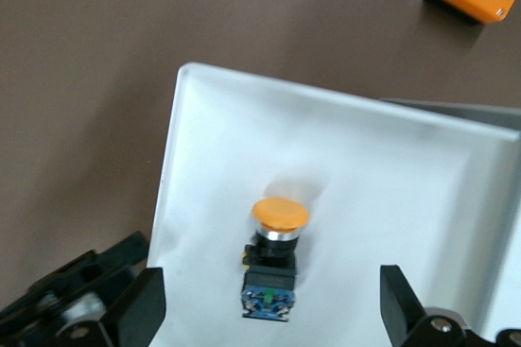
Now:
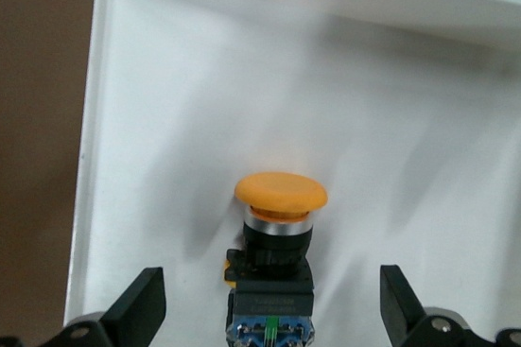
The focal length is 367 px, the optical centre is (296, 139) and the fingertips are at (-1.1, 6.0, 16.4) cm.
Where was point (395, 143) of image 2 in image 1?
[357, 184]
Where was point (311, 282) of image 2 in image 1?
[295, 270]
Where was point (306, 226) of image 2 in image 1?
[294, 235]
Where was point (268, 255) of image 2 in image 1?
[268, 251]
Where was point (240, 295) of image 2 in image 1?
[251, 274]
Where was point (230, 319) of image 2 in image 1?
[244, 287]
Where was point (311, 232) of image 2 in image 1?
[297, 239]
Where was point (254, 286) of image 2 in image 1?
[260, 269]
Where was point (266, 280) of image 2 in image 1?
[267, 266]
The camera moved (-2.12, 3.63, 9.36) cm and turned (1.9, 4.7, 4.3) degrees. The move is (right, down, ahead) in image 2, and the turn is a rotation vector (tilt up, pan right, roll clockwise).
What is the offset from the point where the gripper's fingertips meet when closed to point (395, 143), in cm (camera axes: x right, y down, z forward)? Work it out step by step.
In image 1: (357, 184)
Lens distortion: small
With the camera's turn undone = (357, 184) rotated by (-1.9, -4.7, -4.3) degrees = (330, 192)
Disparity in x = 330 - 395 = -65 px
Pixels from centre = 330 - 296 = 34 px
Depth = (focal length * move right - pixels from centre * move ahead) / disparity = (367 * (-2.12) - 34 * 9.36) / (-65) = (-778.04 - 318.24) / (-65) = -1096.28 / (-65) = 16.9 cm
Right of the camera = (x - centre x) * depth / focal length = (395 - 296) * 16.9 / 367 = 4.6 cm
Down from the camera = (y - centre y) * depth / focal length = (143 - 139) * 16.9 / 367 = 0.2 cm
Offset = (right, down, depth) - fingertips = (4.6, 0.2, 16.9) - (-1.1, 6.0, 16.4) = (5.7, -5.8, 0.5) cm
Between the fingers? no
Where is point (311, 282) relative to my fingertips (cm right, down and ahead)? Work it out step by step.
In image 1: (295, 270)
Lens distortion: small
With the camera's turn undone = (295, 270) rotated by (-1.9, -4.7, -4.3) degrees = (275, 285)
Disparity in x = 275 - 311 = -36 px
Pixels from centre = 275 - 296 = -21 px
Depth = (focal length * move right - pixels from centre * move ahead) / disparity = (367 * (-2.12) - (-21) * 9.36) / (-36) = (-778.04 - (-196.56)) / (-36) = -581.48 / (-36) = 16.2 cm
Right of the camera = (x - centre x) * depth / focal length = (311 - 296) * 16.2 / 367 = 0.7 cm
Down from the camera = (y - centre y) * depth / focal length = (282 - 139) * 16.2 / 367 = 6.3 cm
Offset = (right, down, depth) - fingertips = (0.7, 6.3, 16.2) - (-1.1, 6.0, 16.4) = (1.8, 0.3, -0.2) cm
Between the fingers? yes
